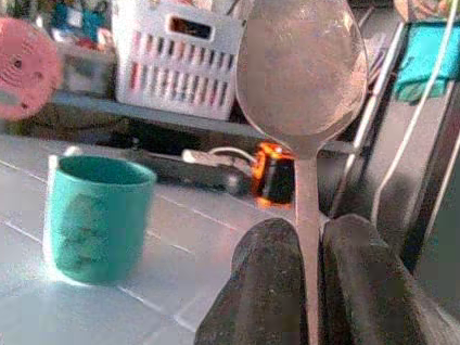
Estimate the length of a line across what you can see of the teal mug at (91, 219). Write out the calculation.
True size: about 7.6 cm
Endpoints: (46, 214), (145, 226)
Size in the image = sqrt((145 - 46)^2 + (226 - 214)^2) = 100 px
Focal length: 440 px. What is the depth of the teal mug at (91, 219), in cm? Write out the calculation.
Depth = focal length * true size / size in the image = 440 * 7.6 / 100 = 33.4 cm
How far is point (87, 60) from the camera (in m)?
0.775
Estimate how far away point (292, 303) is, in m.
0.066
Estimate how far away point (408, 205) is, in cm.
89.6
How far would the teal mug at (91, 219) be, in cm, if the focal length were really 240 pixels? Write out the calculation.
Depth = focal length * true size / size in the image = 240 * 7.6 / 100 = 18.2 cm
